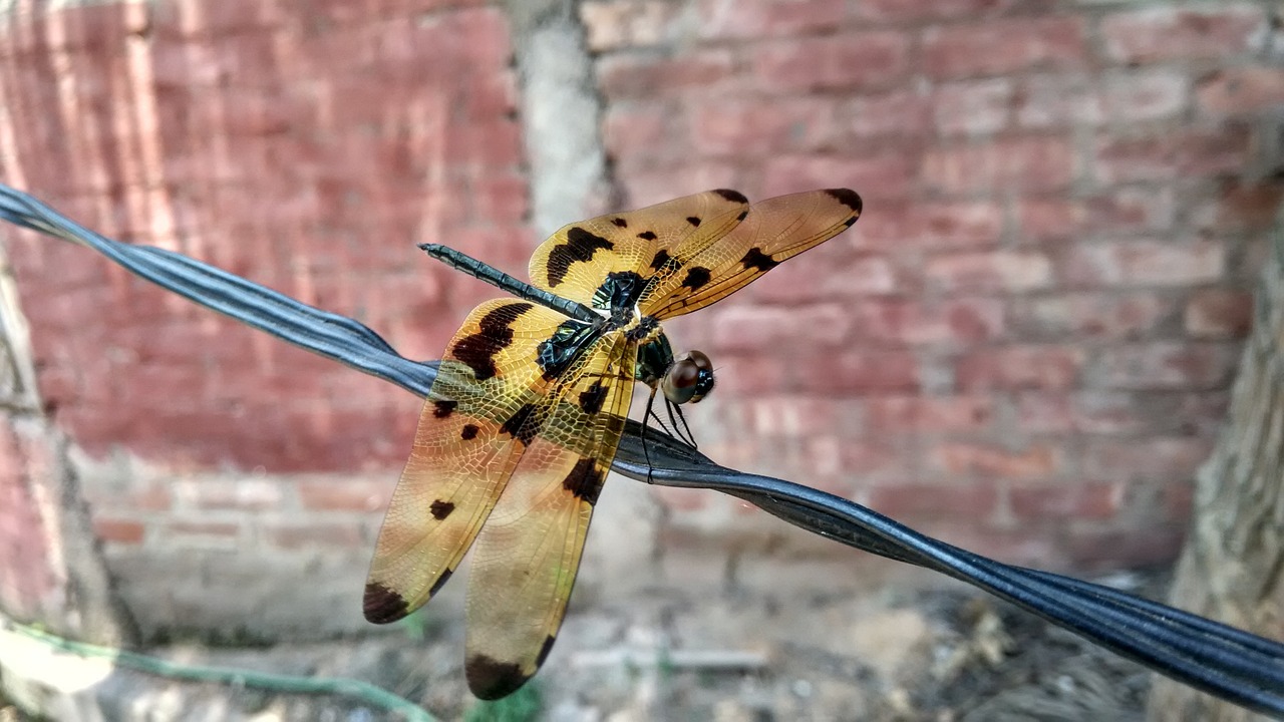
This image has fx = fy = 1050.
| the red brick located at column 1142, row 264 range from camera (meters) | 1.38 |
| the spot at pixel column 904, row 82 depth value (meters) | 1.36 |
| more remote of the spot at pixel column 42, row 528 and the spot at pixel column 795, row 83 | spot at pixel column 42, row 528 |
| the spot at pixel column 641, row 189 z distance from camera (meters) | 1.47 |
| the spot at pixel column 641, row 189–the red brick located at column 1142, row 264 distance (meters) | 0.68 |
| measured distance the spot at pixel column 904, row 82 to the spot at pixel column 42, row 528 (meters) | 1.54 |
